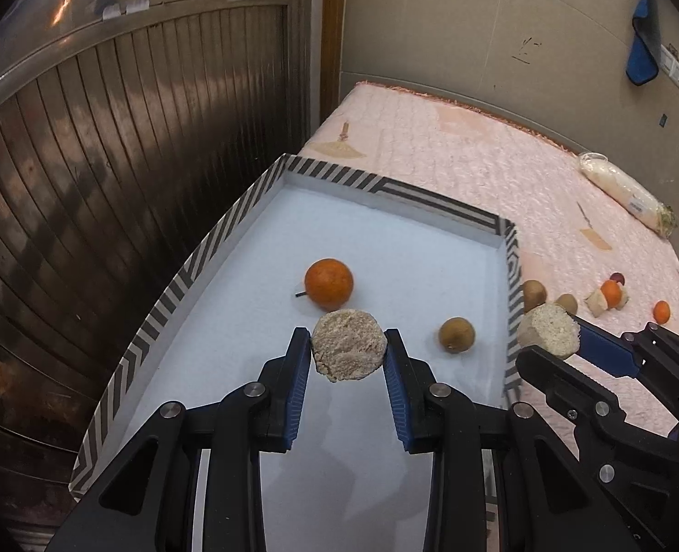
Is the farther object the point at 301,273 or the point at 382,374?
the point at 301,273

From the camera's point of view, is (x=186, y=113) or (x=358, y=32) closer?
(x=186, y=113)

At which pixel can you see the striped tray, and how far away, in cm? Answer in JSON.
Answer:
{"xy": [394, 191], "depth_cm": 23.8}

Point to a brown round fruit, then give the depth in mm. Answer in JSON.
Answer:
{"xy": [456, 334], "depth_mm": 166}

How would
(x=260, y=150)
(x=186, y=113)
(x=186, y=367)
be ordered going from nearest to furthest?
1. (x=186, y=367)
2. (x=186, y=113)
3. (x=260, y=150)

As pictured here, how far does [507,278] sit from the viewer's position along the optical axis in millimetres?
202

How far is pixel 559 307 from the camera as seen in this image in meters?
0.11

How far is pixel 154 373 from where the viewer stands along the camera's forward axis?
156 mm

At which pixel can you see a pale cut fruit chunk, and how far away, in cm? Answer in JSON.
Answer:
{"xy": [349, 351], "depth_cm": 10.3}

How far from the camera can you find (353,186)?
0.818ft

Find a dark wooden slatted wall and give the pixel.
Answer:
(97, 177)

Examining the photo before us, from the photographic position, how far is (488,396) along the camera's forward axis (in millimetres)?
162

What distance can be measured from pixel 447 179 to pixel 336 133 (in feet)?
0.54

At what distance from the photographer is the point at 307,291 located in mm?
182

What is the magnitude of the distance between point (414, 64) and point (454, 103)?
0.19 m

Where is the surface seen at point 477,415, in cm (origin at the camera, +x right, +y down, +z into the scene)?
(3.8, 3.9, 6.4)

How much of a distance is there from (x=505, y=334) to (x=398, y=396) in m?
0.14

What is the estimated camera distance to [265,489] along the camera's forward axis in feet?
0.41

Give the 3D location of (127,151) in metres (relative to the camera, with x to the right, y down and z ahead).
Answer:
(-0.216, -0.124, 0.206)

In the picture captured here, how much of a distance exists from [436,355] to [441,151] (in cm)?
29.3

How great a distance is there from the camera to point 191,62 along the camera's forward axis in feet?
0.76
